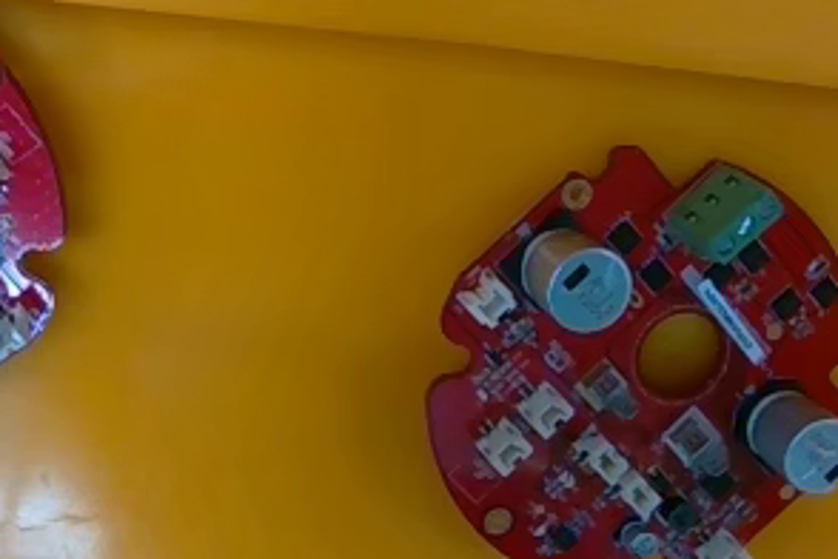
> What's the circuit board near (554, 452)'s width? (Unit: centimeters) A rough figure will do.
about 9 centimeters
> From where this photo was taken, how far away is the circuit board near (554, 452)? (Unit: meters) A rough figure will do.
about 0.22 meters
